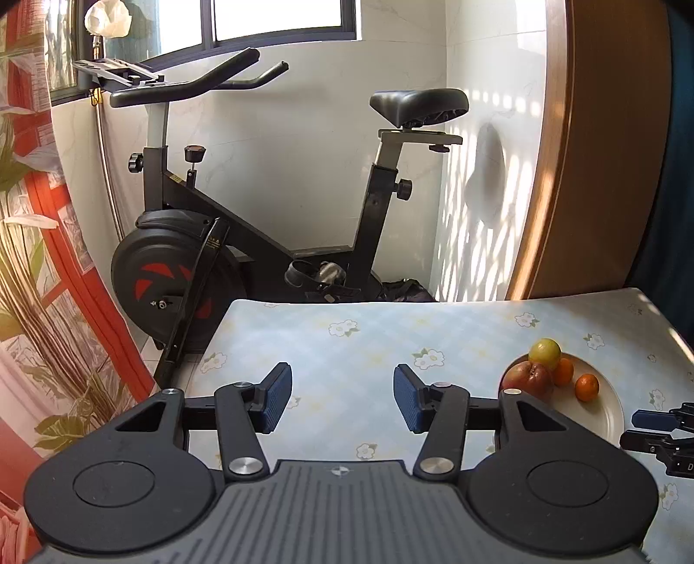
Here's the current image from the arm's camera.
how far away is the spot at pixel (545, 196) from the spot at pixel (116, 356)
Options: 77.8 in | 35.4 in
35.4 in
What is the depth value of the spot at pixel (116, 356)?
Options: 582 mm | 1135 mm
582 mm
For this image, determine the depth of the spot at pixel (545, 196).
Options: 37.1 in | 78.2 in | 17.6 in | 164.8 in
17.6 in
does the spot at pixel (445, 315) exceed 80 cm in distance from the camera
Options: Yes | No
No
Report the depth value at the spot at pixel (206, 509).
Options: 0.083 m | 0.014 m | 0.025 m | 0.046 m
0.046 m
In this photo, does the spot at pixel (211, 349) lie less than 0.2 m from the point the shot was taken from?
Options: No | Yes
No
